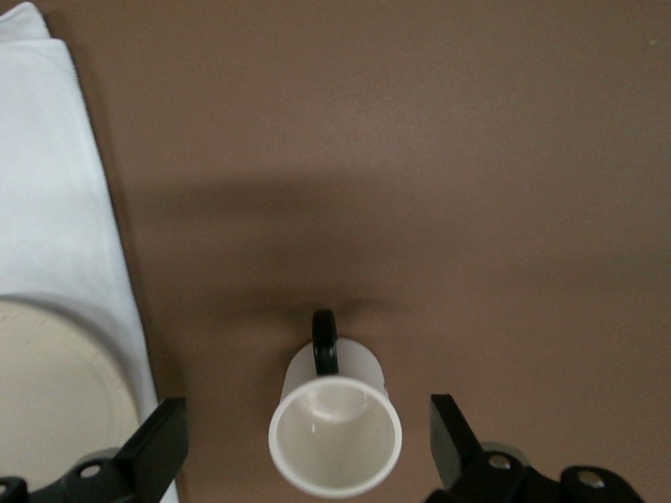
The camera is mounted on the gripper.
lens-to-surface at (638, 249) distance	0.35 m
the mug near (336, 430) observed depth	0.37 m
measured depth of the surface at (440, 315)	0.36 m
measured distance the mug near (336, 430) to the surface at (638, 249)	0.31 m
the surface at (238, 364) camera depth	0.37 m
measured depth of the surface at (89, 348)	0.36 m
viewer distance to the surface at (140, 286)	0.36 m
